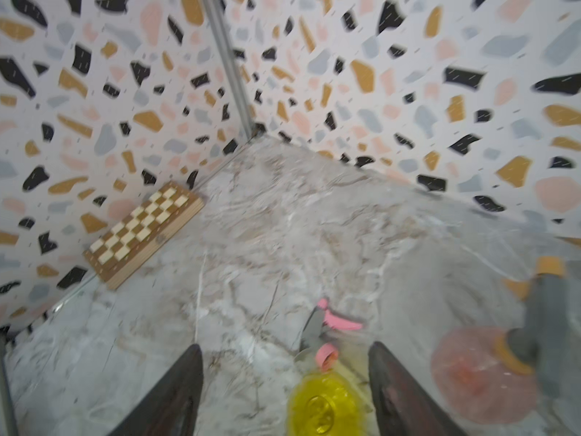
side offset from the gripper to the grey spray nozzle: 18 cm right.
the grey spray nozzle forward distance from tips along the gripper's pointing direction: 6 cm.
